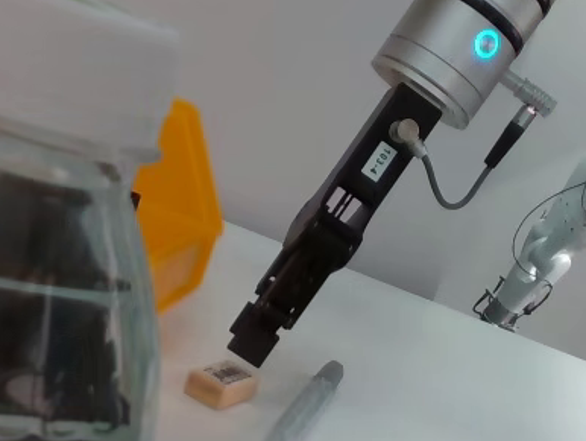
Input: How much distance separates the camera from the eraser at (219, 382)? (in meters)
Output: 0.444 m from the camera.
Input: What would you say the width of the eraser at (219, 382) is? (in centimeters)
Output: I'd estimate 3.4 cm.
